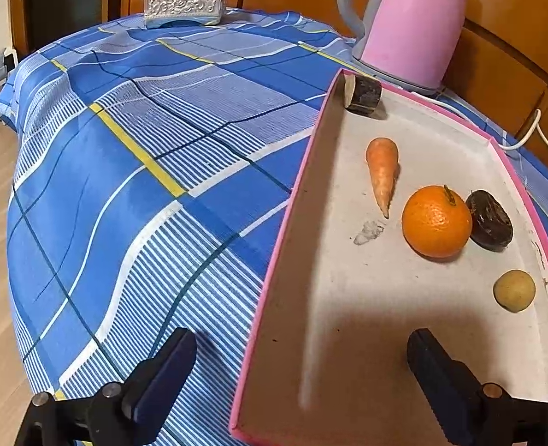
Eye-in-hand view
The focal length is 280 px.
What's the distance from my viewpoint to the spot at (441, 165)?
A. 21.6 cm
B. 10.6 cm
A
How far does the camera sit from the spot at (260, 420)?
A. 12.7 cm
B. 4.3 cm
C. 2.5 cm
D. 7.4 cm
D
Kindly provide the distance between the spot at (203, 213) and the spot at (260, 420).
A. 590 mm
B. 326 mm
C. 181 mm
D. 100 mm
D
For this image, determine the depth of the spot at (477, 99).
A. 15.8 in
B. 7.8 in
A
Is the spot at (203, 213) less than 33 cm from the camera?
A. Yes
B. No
A
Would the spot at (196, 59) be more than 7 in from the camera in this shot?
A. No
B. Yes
B
